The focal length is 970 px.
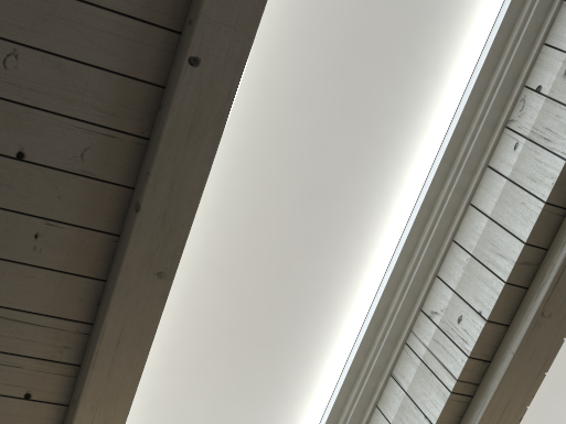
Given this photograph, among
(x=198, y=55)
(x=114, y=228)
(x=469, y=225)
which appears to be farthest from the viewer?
(x=469, y=225)

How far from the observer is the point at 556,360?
1.84 metres

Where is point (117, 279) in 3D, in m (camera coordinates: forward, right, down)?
(1.17, -0.20, 0.08)

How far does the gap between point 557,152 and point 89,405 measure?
0.72 meters

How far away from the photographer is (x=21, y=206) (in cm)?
114

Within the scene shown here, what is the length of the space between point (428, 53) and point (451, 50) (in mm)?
38

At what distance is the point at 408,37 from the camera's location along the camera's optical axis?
151 centimetres

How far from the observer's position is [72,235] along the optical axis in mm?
1173

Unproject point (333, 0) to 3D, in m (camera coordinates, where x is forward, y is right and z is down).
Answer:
(1.45, 0.07, -0.29)

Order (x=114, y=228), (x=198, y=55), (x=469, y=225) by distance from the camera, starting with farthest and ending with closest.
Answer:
(x=469, y=225)
(x=114, y=228)
(x=198, y=55)

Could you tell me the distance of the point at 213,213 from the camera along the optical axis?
1506 mm

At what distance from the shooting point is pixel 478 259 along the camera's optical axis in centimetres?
148

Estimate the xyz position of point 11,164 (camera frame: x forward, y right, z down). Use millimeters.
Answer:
(1122, -309, -53)

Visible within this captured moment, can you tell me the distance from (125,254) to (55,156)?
0.45 feet

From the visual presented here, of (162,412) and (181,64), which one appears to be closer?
(181,64)

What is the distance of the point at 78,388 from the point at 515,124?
0.74 m

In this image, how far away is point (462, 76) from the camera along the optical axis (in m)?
1.56

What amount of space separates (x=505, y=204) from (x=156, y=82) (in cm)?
58

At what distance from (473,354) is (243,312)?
38 centimetres

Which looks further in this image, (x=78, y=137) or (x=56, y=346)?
(x=56, y=346)

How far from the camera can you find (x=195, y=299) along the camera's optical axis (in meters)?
1.55

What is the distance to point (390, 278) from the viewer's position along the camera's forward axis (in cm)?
158
